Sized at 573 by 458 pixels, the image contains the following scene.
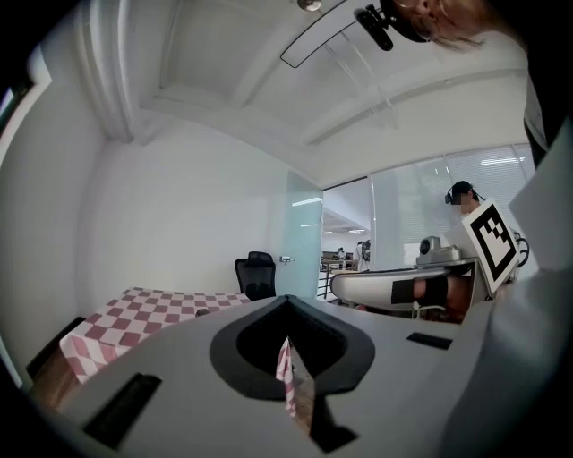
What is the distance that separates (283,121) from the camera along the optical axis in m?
2.23

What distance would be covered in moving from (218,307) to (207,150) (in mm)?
1639

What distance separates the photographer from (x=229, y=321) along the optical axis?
6.1cm

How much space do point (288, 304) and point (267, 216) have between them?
1738 millimetres

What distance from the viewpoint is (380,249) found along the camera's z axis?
162.5 centimetres

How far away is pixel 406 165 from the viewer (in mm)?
1430

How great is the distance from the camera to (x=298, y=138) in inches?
99.13

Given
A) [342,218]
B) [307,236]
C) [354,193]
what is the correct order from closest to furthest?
[307,236], [354,193], [342,218]

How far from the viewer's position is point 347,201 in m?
2.83

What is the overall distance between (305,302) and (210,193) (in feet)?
5.26

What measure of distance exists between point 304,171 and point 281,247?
1.64m

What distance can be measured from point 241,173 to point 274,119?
154.5 cm

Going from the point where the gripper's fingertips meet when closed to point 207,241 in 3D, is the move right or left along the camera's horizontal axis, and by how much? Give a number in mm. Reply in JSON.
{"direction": "left", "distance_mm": 862}

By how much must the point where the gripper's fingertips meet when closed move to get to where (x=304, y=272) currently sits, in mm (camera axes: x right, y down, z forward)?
(280, 626, 1964)

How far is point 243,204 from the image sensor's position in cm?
161.8

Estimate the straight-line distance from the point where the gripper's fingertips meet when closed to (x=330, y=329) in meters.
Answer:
0.06

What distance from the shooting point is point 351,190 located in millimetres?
2391

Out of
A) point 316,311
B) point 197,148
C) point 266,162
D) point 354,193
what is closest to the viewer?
point 316,311

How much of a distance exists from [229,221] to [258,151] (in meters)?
1.11

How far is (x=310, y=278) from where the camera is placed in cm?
214.0

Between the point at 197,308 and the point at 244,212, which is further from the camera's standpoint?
the point at 244,212

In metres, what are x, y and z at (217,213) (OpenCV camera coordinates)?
(-0.779, -0.183, 1.412)

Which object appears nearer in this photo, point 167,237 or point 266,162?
point 167,237

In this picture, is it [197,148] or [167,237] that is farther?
[197,148]

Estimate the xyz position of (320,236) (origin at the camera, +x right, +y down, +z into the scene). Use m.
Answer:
(0.617, 0.127, 2.388)

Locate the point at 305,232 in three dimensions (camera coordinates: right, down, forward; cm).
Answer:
(30.7, 4.1, 215.9)

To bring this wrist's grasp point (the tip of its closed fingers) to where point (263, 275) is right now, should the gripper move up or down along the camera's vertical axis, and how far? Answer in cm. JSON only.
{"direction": "down", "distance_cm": 49.2}
